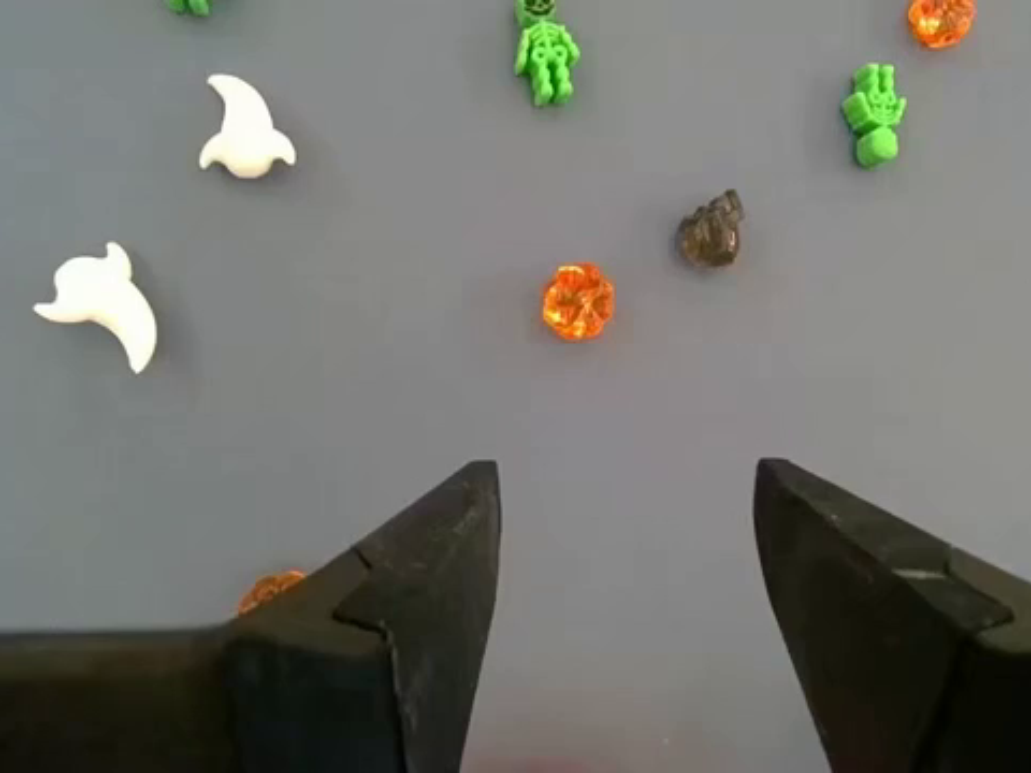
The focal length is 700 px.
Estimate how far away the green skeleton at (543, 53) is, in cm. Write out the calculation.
Physical size ~ 1.9 cm
Edge pixels: (518, 53), (578, 53)
Size in pixels = 578 - 518 = 60 px
Depth = focal length * physical size / size in pixels = 700 * 1.9 / 60 = 22.2 cm
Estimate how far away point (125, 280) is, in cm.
18.6
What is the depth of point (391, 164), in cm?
20.9
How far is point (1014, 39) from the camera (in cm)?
27.3
